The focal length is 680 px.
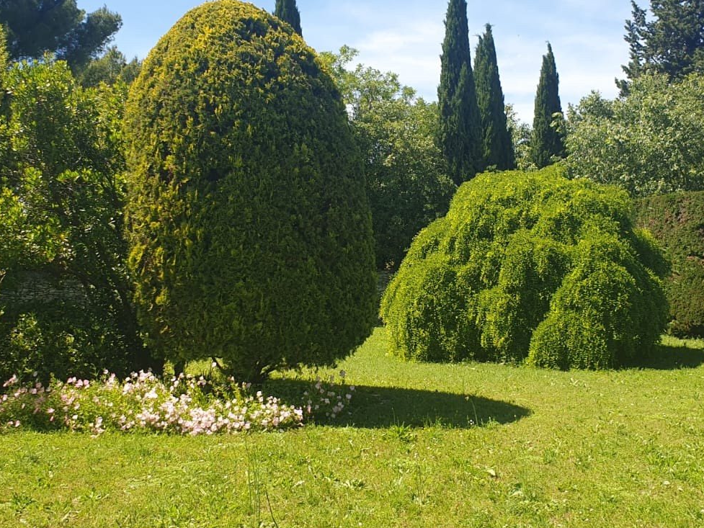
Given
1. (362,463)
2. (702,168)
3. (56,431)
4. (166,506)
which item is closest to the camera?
(166,506)

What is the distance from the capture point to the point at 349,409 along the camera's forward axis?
7.64 metres

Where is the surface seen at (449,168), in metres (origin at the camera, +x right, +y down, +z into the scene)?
(4.18, -4.14, 29.04)

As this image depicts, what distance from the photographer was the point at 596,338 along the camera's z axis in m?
11.3

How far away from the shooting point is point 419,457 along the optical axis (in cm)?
568

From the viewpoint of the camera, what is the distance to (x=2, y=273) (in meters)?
8.26

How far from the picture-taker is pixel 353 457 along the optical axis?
18.7 feet

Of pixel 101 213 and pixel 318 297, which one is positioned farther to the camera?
pixel 101 213

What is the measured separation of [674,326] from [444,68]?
56.8ft

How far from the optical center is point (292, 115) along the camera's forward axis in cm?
733

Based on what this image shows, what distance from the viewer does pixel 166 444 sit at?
6.17 metres

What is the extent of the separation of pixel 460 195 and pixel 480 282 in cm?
241

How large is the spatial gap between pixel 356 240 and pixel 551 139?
2743 centimetres

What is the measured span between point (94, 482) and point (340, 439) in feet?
7.10

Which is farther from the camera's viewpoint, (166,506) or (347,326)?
(347,326)

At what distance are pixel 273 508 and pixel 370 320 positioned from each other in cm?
318

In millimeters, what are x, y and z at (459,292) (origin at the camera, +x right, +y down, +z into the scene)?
(2033, 534, 12933)

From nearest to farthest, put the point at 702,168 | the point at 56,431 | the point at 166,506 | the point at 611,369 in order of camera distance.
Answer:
the point at 166,506
the point at 56,431
the point at 611,369
the point at 702,168

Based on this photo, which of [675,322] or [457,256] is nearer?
[457,256]

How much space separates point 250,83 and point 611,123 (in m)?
22.9

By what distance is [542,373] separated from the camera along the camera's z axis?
1093 centimetres

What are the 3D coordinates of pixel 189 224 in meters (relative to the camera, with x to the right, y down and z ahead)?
(-1.67, -0.41, 6.92)

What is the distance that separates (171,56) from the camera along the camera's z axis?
291 inches
